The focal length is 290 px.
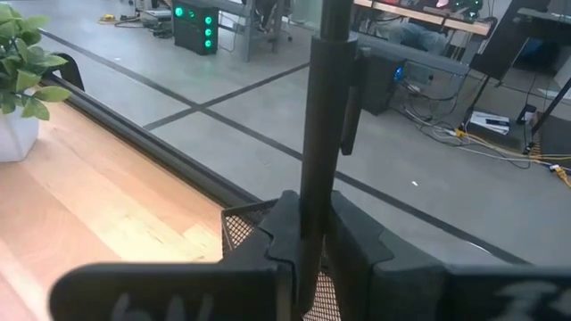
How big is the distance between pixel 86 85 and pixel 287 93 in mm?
1625

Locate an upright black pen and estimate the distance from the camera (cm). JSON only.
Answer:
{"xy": [322, 106], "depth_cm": 7.4}

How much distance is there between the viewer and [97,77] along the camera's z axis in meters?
2.368

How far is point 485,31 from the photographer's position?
86.05 inches

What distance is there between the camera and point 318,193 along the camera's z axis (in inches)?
3.44

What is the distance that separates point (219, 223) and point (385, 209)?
4.927 ft

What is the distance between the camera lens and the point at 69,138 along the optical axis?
35.7 centimetres

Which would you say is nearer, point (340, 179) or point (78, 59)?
point (340, 179)

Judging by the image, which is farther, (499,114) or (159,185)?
(499,114)

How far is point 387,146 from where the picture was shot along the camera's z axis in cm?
219.8

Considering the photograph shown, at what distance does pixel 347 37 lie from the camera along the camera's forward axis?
67 mm

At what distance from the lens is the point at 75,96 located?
41.7cm

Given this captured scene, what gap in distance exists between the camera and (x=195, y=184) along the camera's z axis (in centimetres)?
32.2

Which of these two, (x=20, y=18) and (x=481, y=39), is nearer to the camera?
(x=20, y=18)

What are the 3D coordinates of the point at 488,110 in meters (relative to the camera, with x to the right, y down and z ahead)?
(2.068, -0.486, 2.905)

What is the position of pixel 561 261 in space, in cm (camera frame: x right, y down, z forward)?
(144.5, 54.1, 149.8)

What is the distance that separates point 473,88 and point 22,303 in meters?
4.019

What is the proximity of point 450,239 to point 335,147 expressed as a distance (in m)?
1.732
